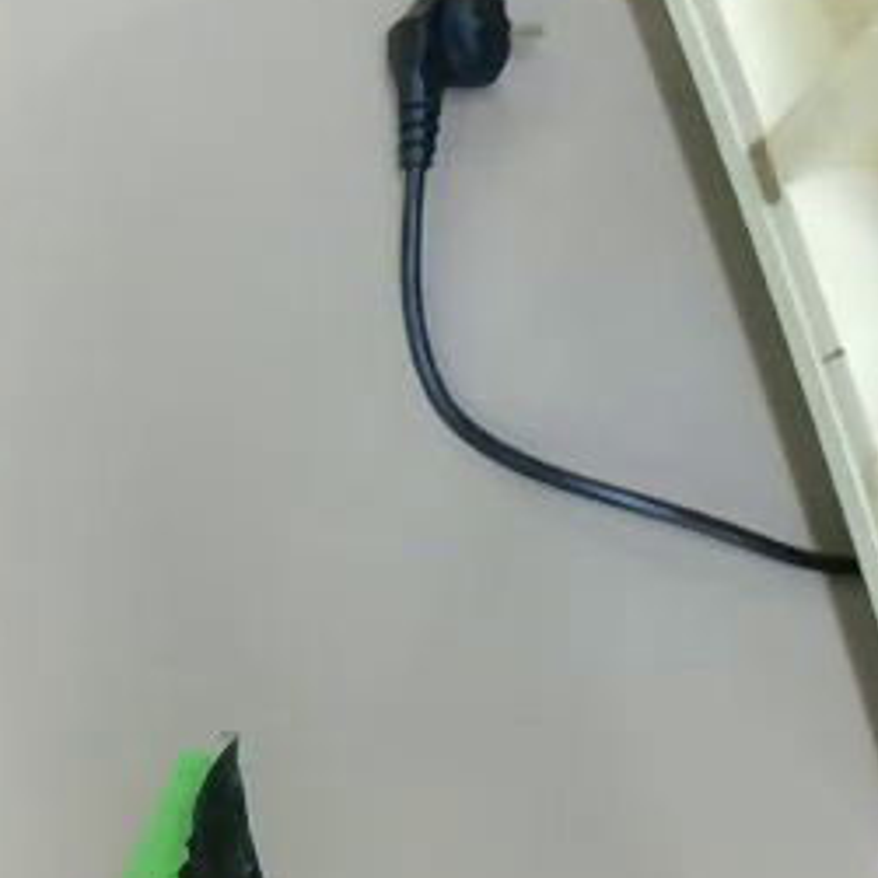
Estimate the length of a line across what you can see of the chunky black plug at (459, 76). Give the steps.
Real span ≈ 3.6 cm
Edges: (393, 76), (498, 76)
Apparent span = 498 − 393 = 105 px
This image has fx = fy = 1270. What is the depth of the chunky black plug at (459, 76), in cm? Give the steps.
Distance = focal length × real span ÷ apparent span = 1270 × 3.6 ÷ 105 = 43.5 cm
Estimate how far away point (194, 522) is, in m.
0.39
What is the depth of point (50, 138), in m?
0.40
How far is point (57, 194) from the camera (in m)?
0.40
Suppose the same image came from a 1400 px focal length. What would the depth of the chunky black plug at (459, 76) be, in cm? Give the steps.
Distance = focal length × real span ÷ apparent span = 1400 × 3.6 ÷ 105 = 48.0 cm
